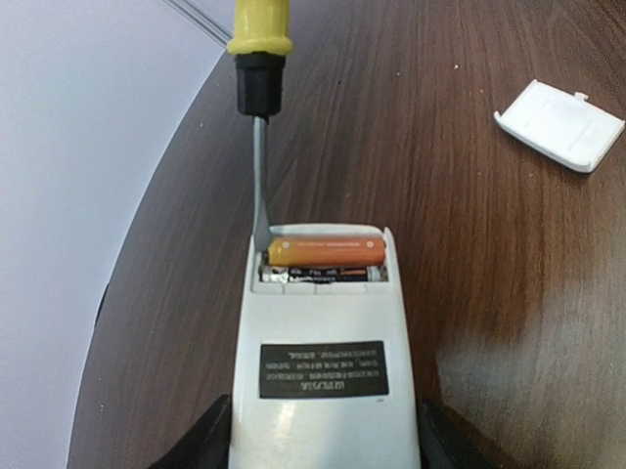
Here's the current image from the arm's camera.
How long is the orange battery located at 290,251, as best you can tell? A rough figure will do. 0.04 m
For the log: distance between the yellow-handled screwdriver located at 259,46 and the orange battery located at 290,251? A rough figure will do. 0.07 m
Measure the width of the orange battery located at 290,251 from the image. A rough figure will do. 0.01 m
